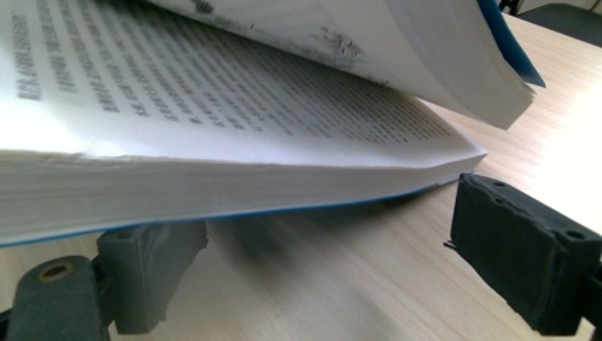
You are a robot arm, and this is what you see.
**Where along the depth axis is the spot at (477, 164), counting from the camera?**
19.3 cm.

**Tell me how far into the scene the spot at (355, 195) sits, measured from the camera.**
12.4 cm.

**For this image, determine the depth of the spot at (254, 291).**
13.9 cm.

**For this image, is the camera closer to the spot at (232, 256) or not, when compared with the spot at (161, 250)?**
No.

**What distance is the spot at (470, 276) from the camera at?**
15.0 cm.

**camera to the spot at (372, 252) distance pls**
15.5 cm.

